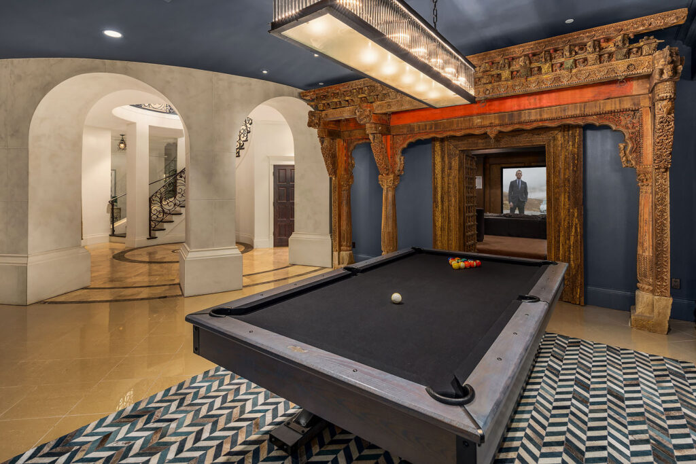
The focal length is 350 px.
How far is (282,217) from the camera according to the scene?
9477mm

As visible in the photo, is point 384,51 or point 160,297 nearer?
point 384,51

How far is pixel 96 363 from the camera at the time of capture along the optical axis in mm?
2930

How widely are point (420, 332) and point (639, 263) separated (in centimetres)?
350

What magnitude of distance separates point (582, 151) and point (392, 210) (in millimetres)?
2585

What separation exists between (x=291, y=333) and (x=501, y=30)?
371cm

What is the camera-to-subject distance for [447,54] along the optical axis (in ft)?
8.11

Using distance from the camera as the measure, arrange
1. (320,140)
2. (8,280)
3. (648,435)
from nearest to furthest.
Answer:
(648,435)
(8,280)
(320,140)

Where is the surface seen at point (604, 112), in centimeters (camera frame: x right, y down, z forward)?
(280, -131, 388)

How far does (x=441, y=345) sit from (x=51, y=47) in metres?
5.35

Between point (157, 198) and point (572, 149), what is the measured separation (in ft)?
38.4

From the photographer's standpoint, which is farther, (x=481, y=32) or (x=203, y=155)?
(x=203, y=155)

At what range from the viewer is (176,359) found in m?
3.03

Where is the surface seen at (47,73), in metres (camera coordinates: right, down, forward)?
(-3.84, -2.02, 4.52)

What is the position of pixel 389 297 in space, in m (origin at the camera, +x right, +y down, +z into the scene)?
(0.26, 0.41, 2.21)

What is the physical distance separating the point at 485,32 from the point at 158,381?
439cm

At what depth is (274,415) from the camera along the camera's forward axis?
7.42ft

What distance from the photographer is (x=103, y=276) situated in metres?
6.06

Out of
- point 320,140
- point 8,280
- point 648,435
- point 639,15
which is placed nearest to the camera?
point 648,435

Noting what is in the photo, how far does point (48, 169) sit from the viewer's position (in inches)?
190

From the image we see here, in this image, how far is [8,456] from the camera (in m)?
1.86

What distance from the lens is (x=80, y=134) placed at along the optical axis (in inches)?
204

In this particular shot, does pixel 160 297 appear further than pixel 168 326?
Yes
